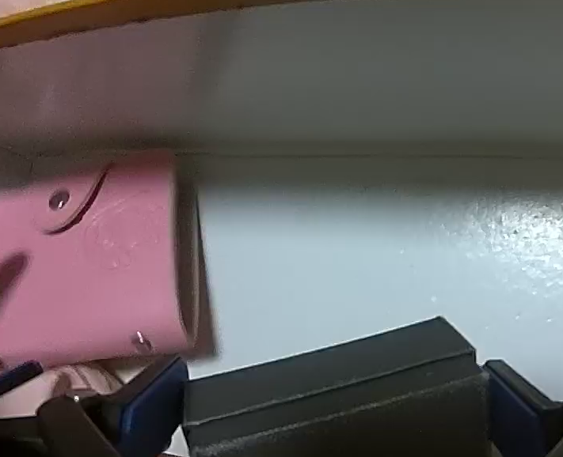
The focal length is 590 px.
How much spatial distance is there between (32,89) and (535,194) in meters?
0.17

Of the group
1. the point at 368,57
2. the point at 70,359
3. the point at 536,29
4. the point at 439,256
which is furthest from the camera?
the point at 70,359

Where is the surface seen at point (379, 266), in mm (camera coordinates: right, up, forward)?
(33, -13, 198)

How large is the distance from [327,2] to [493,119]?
0.07 meters

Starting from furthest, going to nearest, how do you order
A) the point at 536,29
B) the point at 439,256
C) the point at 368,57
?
the point at 439,256 → the point at 368,57 → the point at 536,29

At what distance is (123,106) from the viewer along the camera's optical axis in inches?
7.09

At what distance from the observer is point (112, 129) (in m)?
0.20

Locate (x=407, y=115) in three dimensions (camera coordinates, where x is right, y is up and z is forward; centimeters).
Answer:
(3.6, 3.3, 16.5)

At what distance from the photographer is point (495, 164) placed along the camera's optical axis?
189 mm

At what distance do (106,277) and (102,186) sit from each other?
37mm

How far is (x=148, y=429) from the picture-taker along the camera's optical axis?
0.355 ft

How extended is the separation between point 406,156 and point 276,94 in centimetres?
6.0

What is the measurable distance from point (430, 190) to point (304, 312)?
0.06 metres

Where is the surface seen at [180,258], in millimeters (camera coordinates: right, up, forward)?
(-37, -11, 217)

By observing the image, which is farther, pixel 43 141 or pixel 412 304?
pixel 43 141

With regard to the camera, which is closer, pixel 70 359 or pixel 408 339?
pixel 408 339

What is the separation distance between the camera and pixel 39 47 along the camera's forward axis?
0.456 ft

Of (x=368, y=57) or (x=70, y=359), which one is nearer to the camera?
(x=368, y=57)

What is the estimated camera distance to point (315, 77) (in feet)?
0.48

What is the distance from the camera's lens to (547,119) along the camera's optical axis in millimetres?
154

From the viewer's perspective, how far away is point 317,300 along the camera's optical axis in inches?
8.02

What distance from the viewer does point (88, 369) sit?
21.8 cm

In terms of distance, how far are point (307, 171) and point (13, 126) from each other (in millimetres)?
115
